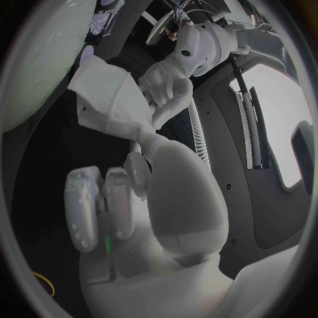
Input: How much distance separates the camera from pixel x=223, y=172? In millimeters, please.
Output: 1209 mm
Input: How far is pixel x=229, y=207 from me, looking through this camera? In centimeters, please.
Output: 97.1 cm
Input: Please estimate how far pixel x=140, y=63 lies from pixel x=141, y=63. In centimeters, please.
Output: 7.1 cm
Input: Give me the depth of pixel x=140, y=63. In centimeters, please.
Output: 120.6 cm
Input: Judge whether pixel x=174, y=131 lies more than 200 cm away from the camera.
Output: no
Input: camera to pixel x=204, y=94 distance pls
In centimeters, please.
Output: 200.3 cm
